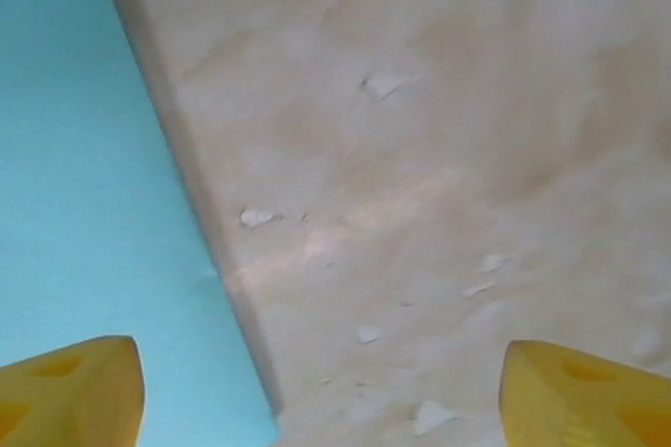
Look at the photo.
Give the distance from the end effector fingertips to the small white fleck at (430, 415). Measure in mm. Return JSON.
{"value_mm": 138}
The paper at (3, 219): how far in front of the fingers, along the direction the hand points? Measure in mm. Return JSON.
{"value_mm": 61}
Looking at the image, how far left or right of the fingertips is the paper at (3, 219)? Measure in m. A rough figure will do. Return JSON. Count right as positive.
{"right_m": -0.08}
